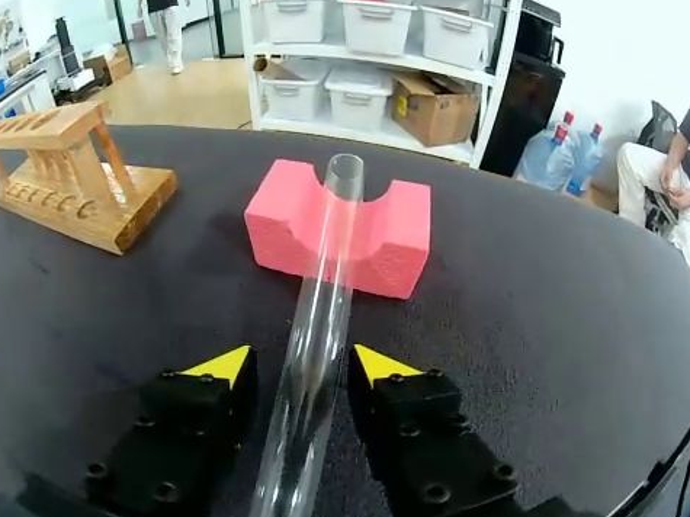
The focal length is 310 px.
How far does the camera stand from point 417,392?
77 millimetres

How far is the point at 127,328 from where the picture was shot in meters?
0.122

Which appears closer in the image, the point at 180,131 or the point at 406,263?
the point at 406,263

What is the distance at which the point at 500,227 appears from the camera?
0.620ft

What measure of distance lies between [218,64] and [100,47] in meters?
1.843

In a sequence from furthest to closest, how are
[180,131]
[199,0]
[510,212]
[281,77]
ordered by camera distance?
[199,0] > [281,77] > [180,131] > [510,212]

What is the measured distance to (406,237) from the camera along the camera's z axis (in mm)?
123

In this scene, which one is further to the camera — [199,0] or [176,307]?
[199,0]

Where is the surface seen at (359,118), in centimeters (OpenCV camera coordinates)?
(8.0, -65.6, 134.1)

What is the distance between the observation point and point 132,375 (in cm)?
10.8

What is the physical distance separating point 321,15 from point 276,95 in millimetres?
470

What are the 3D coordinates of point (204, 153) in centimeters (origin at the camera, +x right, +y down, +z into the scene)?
(-11.1, -8.3, 21.5)

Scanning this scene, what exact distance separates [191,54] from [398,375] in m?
4.195

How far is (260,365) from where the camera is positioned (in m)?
0.120

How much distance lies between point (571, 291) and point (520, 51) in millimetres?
1538

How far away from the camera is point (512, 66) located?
1.083 meters

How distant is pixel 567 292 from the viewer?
0.159 meters

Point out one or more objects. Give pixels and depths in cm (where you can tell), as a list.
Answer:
- clear glass test tube (318, 265)
- pink foam block (381, 231): 12.8 cm
